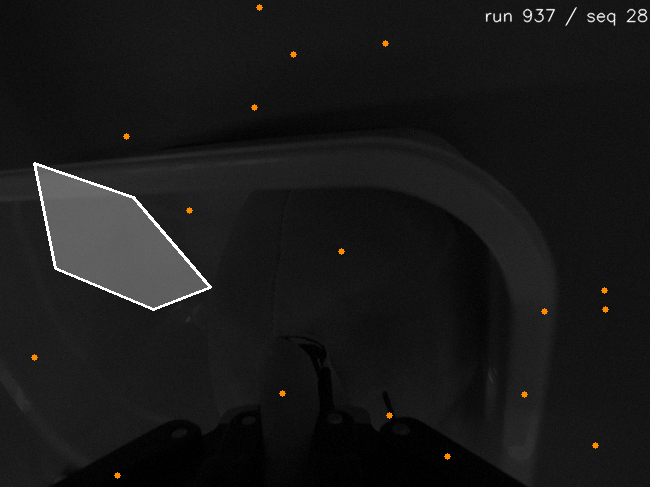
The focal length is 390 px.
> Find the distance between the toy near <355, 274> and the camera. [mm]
168 mm
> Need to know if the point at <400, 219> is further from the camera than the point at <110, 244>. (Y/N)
N
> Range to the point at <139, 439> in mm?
108 mm
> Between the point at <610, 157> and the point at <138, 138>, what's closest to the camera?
the point at <610, 157>
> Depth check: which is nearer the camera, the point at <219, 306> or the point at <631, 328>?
the point at <219, 306>
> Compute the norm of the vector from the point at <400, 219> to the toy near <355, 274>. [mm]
35 mm
